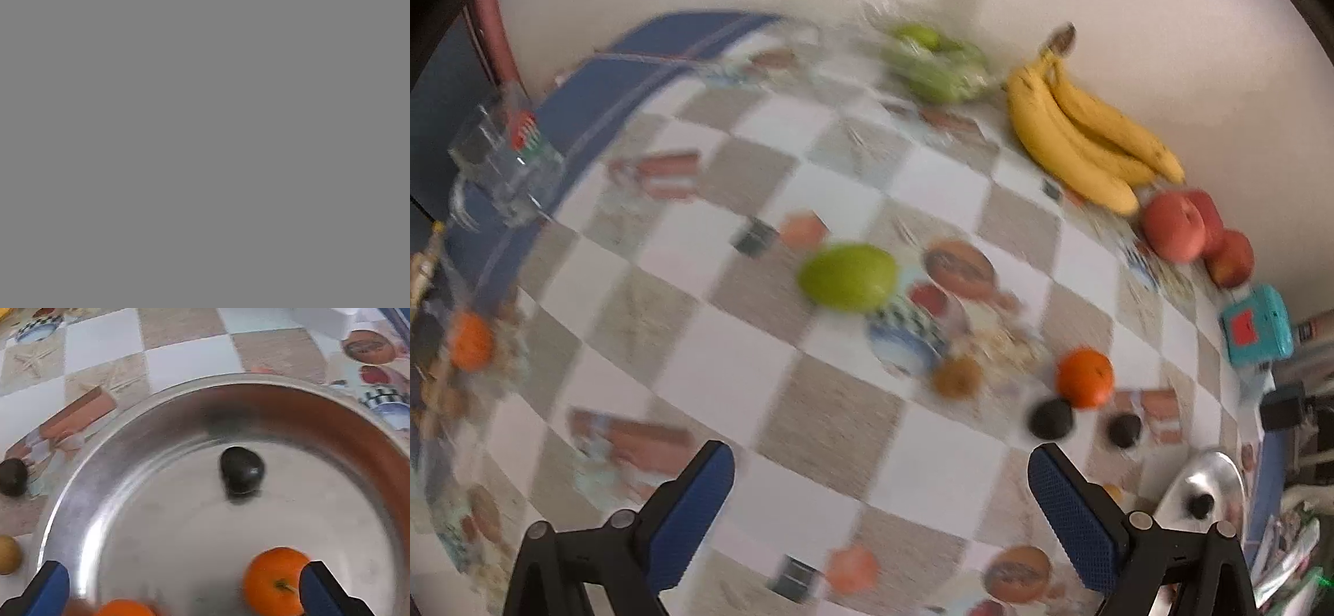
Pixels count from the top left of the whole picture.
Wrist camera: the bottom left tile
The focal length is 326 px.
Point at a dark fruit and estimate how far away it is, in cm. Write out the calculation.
Pixel: (241, 470)
Opposite edges: (219, 473), (264, 473)
Apparent span = 264 - 219 = 45 px
Actual span: about 2.5 cm
Depth = focal length * actual span / apparent span = 326 * 2.5 / 45 = 18.1 cm
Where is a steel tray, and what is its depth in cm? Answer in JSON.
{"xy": [385, 452], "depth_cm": 16.1}
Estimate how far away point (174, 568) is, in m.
0.180
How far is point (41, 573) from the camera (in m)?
0.098
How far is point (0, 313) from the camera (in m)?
0.274
